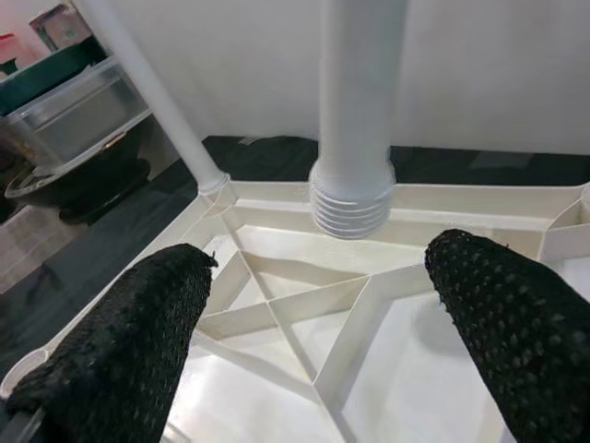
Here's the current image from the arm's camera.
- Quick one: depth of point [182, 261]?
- ~8.9 cm
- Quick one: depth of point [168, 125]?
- ~48.1 cm
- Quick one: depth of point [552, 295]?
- ~6.7 cm
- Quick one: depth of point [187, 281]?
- ~8.7 cm
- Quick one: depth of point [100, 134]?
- ~86.4 cm
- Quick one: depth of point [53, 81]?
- ~81.5 cm
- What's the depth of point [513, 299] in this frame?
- ~7.1 cm
